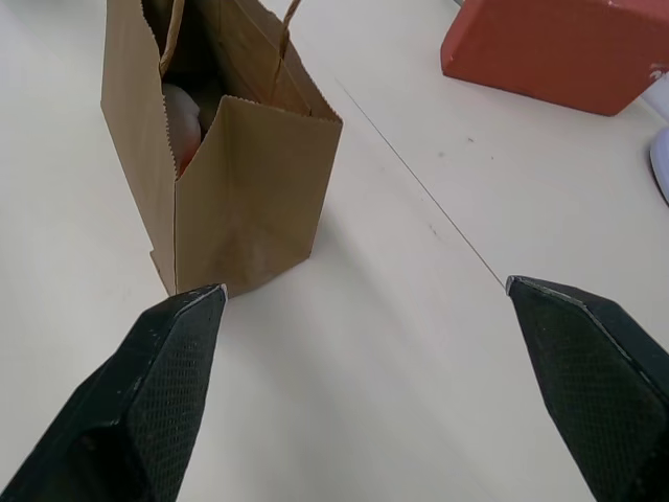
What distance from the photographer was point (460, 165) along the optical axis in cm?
41.8

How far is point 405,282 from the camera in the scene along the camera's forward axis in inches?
12.86

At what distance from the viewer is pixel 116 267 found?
0.872 feet

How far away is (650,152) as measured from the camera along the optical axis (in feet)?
1.685

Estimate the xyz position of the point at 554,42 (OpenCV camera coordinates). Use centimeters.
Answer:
(24.5, -22.7, 44.4)

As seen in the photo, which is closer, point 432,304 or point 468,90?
point 432,304

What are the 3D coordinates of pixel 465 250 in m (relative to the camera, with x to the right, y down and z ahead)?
(0.121, 0.000, 0.365)

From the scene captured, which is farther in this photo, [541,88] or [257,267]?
[541,88]

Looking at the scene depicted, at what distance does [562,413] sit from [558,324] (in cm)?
1.7

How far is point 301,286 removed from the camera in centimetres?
29.7

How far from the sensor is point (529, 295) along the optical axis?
0.092 meters

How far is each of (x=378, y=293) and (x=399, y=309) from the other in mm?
20

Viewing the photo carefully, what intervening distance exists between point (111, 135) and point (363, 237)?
0.687ft

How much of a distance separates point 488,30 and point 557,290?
0.445 m

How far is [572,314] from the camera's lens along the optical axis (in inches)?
2.99

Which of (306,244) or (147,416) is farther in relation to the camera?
(306,244)

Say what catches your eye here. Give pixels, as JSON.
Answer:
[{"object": "plush toys", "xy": [183, 127]}]

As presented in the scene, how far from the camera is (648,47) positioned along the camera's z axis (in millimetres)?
446
